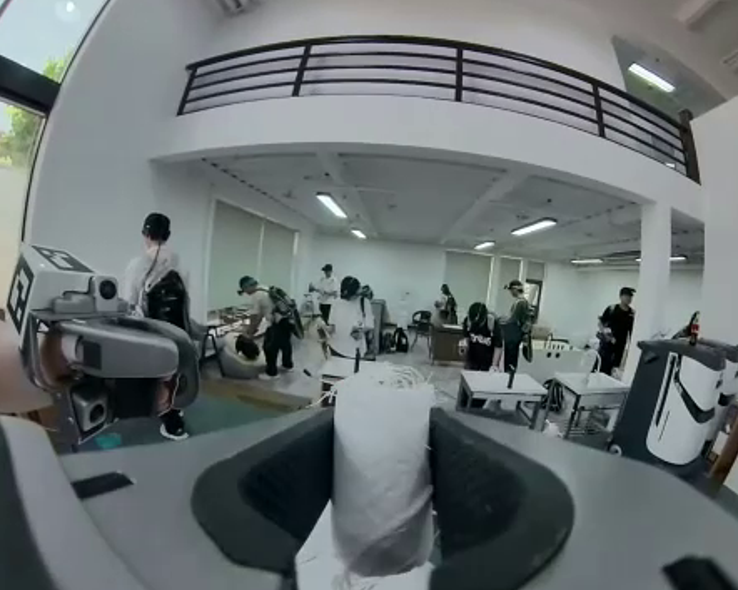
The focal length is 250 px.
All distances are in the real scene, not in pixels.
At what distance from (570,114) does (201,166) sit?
432.8 cm

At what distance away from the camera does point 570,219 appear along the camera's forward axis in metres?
3.24

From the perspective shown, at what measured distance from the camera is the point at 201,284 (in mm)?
3315

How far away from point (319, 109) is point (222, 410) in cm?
283.7

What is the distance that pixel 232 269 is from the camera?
4.15 metres

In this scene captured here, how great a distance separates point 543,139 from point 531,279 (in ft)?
14.61

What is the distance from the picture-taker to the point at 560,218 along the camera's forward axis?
10.722 feet

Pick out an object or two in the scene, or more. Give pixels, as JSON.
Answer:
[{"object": "white wrapped roll", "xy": [381, 467]}]

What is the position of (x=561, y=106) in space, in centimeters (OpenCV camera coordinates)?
(183.2, -182.7, 166.9)

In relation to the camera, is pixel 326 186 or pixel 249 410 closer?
pixel 249 410

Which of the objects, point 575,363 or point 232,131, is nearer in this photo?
point 232,131

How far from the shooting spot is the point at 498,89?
1747 millimetres

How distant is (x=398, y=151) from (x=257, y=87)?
1.68 m

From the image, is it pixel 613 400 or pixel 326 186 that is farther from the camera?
pixel 326 186

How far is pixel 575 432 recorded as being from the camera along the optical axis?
186.3cm

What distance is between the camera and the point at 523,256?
5.18 m

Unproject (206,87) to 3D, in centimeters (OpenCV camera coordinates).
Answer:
(-188.8, -230.6, 209.7)

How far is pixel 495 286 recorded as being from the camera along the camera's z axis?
539.4cm
